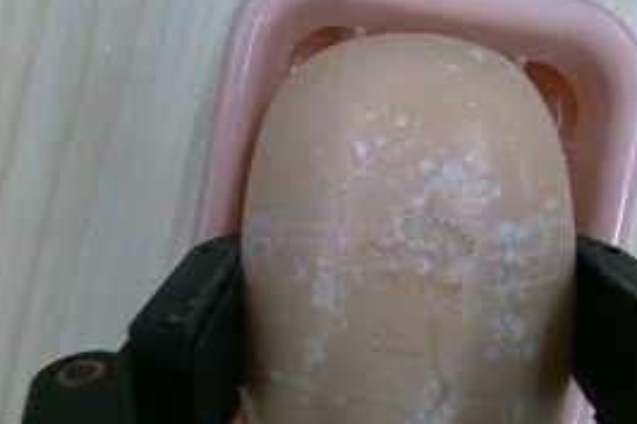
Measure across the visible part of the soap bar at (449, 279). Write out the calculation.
Actual size: about 5.1 cm
Edges: (245, 279), (573, 279)
Size in pixels = 573 - 245 = 328 px
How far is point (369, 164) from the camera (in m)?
0.074
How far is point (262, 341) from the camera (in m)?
0.080
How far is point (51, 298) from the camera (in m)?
0.140
